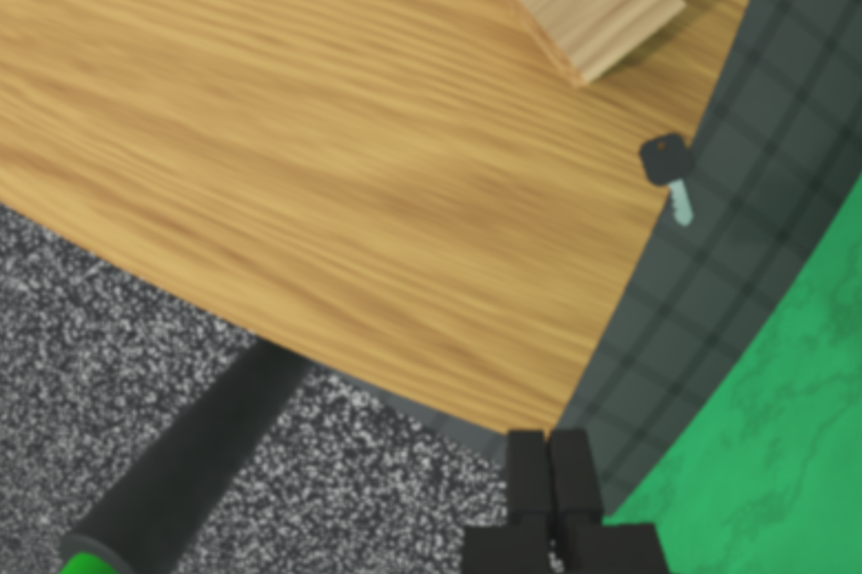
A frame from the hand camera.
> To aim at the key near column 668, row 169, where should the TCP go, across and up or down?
Right: 7.1cm, then up: 4.9cm
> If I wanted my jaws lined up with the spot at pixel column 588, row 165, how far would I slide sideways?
Right: 3.1cm
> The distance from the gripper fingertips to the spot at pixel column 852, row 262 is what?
20.7cm
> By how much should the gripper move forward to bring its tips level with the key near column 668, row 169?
16.3cm
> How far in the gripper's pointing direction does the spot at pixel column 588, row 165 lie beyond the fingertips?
16.7cm
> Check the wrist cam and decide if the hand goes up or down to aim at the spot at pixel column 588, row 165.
Up
